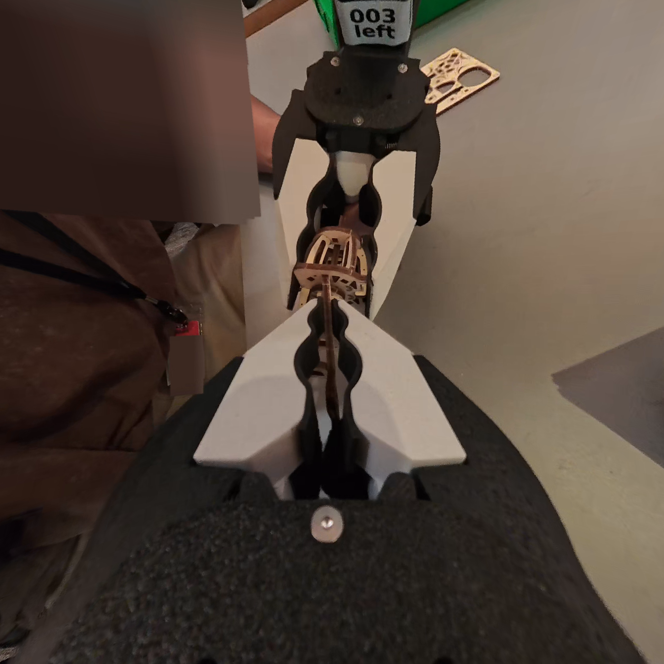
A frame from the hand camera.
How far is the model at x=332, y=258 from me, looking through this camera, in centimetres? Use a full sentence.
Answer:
Seen from the camera, the model at x=332, y=258 lies at a depth of 16.1 centimetres.
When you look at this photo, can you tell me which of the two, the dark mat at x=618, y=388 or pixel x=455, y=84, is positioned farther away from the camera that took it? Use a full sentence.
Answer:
When the dark mat at x=618, y=388 and pixel x=455, y=84 are compared by camera distance, the farther is pixel x=455, y=84.
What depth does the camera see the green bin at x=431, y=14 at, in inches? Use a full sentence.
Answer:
Seen from the camera, the green bin at x=431, y=14 lies at a depth of 14.8 inches.
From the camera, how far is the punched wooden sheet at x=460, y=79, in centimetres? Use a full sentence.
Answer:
The distance from the camera to the punched wooden sheet at x=460, y=79 is 31.9 centimetres.
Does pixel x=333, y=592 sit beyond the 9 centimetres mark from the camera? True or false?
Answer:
false
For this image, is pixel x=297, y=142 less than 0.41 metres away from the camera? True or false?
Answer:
true
